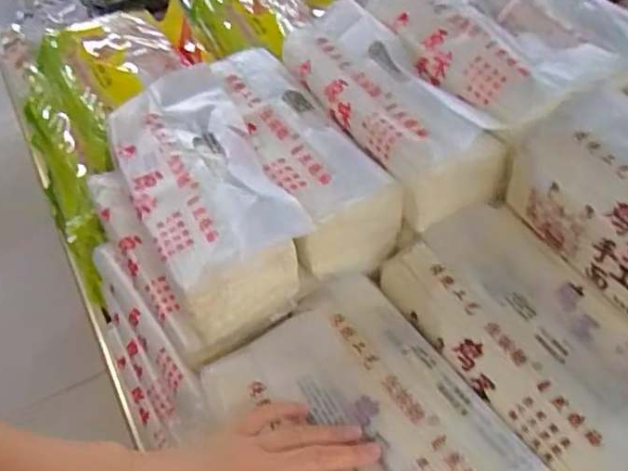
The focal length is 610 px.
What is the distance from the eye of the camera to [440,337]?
18.22 inches

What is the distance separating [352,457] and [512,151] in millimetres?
272

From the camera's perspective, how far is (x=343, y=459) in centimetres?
38.5

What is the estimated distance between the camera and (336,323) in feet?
1.565

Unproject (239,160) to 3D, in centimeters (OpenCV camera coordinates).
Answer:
(-6.0, -6.1, 51.8)

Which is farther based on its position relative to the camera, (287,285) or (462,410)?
(287,285)

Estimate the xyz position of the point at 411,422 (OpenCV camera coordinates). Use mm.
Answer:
(67, 129, 411)

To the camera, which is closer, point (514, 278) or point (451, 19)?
point (514, 278)

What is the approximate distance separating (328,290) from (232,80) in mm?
236

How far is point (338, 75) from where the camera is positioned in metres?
0.577

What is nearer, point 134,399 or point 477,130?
point 477,130

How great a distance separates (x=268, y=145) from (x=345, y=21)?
17.1 centimetres

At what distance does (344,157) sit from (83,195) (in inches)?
13.95

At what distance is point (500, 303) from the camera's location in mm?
469

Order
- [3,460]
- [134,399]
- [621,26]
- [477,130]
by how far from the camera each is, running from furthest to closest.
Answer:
[134,399]
[621,26]
[477,130]
[3,460]

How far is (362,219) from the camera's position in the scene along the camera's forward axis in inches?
19.16

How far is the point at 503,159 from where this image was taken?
1.623 ft

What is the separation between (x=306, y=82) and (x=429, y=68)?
11.7 cm

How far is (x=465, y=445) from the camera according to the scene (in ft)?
1.280

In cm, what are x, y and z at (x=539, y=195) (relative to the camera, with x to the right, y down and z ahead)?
(17.7, -3.1, 47.0)

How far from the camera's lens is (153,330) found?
57.7 centimetres

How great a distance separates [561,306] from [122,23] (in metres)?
0.660

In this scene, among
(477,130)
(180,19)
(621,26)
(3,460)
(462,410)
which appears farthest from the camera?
(180,19)
